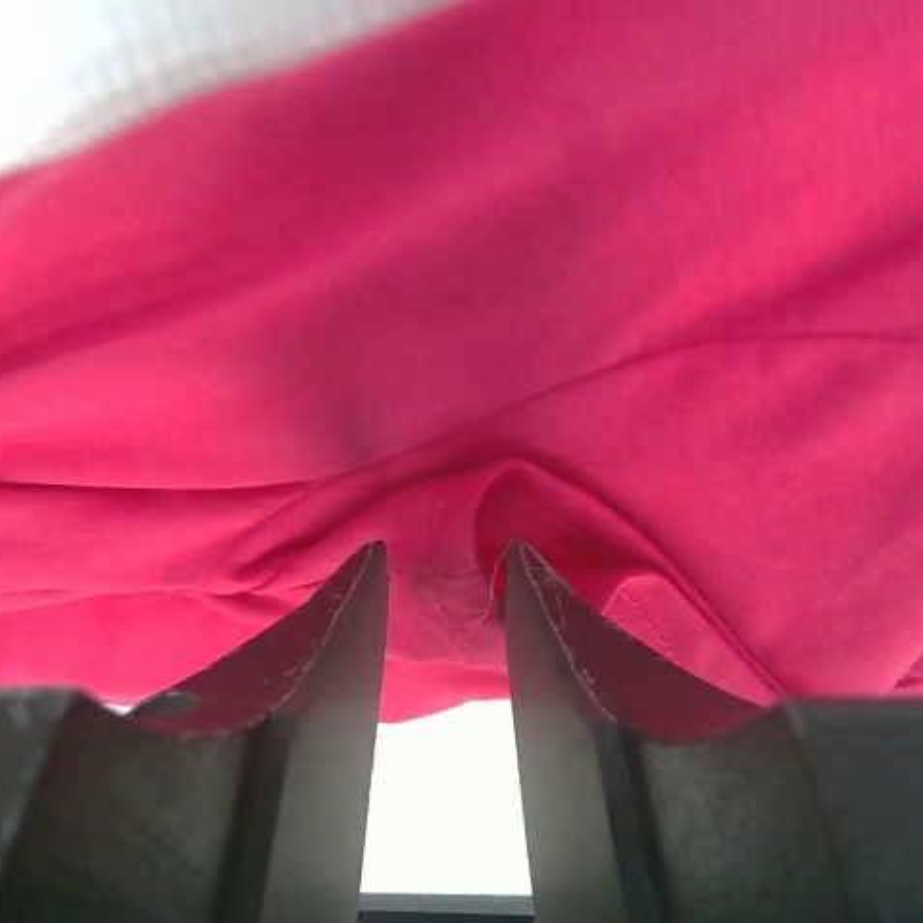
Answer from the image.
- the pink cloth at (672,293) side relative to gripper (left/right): right
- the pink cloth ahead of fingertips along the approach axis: 2.6 centimetres
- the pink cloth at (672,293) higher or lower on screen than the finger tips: higher
